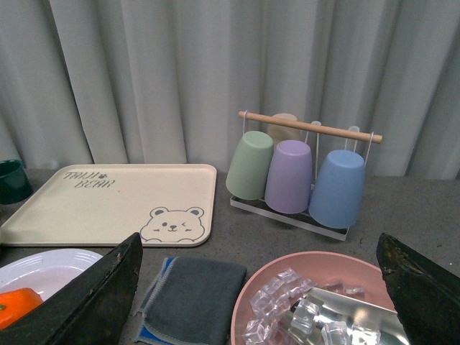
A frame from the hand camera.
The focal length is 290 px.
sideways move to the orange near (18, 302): left by 26.2 cm
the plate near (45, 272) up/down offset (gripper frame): down by 26.6 cm
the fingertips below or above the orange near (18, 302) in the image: above
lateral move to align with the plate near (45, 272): left by 28.3 cm
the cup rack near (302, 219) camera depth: 51.9 cm
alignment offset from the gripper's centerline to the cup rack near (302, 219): right by 12.3 cm / down by 25.9 cm
